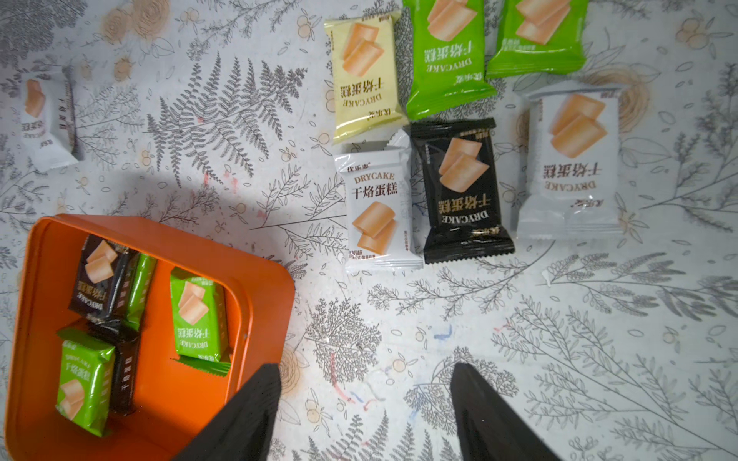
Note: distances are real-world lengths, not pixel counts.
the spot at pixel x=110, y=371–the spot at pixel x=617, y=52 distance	427 mm
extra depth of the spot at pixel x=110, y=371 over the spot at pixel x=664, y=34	62 mm
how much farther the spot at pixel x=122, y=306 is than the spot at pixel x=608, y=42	55 mm
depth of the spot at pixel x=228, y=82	215 mm
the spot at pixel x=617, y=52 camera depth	157 mm
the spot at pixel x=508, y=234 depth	162 mm
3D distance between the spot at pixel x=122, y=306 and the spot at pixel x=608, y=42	391 mm
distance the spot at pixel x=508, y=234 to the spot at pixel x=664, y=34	142 mm
